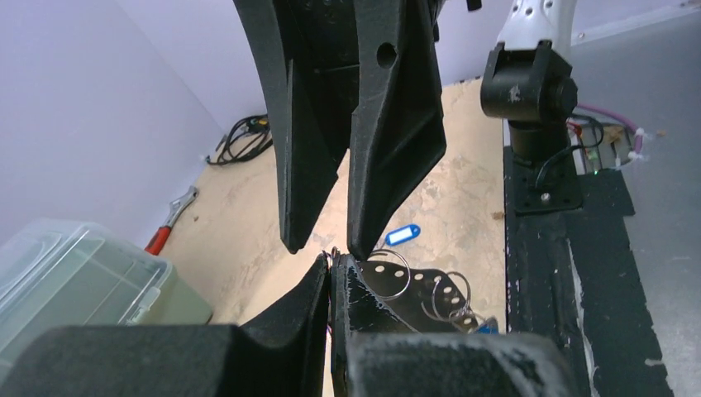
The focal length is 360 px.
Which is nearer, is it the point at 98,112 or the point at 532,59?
the point at 532,59

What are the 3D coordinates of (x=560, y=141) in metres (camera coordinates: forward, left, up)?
(0.411, -0.239, 0.070)

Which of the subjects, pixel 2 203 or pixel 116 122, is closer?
pixel 2 203

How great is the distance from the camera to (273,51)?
6.00 inches

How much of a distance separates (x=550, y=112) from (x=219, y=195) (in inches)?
25.21

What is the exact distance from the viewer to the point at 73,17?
693 mm

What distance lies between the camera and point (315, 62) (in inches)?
6.59

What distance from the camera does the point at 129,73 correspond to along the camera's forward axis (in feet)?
2.562

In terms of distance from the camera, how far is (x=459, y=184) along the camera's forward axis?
492 mm

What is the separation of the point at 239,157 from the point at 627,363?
783mm

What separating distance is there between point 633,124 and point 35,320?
0.690 metres

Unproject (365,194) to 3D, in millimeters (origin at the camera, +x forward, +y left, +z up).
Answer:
(138, -4, 3)

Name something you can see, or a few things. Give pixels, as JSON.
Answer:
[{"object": "keyring", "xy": [408, 275]}]

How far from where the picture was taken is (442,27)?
0.649m

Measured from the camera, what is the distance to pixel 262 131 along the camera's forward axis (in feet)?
2.914

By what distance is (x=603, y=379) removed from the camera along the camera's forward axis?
0.277 meters

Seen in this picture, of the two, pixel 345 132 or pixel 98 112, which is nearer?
pixel 345 132

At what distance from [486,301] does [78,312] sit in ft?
1.414
